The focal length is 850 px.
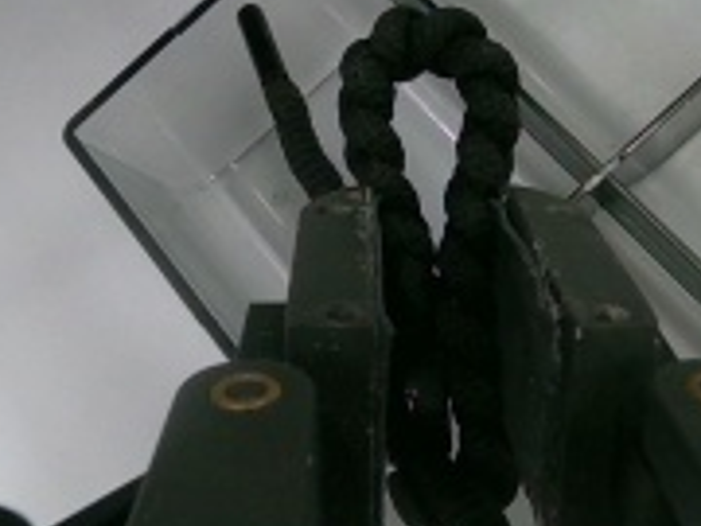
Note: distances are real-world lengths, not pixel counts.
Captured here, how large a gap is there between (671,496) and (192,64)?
0.356ft

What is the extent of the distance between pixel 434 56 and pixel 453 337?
0.099ft

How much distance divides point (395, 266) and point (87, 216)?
12.0 centimetres

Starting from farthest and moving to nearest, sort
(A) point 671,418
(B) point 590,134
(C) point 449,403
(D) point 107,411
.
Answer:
(D) point 107,411
(B) point 590,134
(C) point 449,403
(A) point 671,418

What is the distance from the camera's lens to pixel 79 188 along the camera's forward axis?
0.632 feet

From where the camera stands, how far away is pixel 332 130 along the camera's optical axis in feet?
0.571

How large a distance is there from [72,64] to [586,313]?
0.163 metres

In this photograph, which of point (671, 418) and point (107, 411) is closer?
point (671, 418)

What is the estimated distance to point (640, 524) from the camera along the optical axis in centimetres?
7.2

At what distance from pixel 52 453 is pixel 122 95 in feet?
0.278

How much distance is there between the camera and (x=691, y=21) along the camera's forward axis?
0.157 meters

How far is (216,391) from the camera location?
71 millimetres

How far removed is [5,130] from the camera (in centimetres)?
20.2

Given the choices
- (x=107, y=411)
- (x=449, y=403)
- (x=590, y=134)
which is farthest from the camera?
(x=107, y=411)

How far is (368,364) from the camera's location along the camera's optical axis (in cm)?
7.3

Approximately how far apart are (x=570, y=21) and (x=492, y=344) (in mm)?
99

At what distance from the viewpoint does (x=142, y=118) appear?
147 millimetres

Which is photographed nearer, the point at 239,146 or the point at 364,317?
the point at 364,317

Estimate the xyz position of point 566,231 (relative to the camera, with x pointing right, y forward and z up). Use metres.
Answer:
(0.022, 0.085, 0.003)

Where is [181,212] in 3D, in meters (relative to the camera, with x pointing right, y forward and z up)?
(-0.034, 0.171, 0.010)

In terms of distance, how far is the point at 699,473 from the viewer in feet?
0.197

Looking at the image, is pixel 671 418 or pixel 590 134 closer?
pixel 671 418

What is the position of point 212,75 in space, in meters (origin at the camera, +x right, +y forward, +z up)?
(-0.024, 0.150, 0.033)
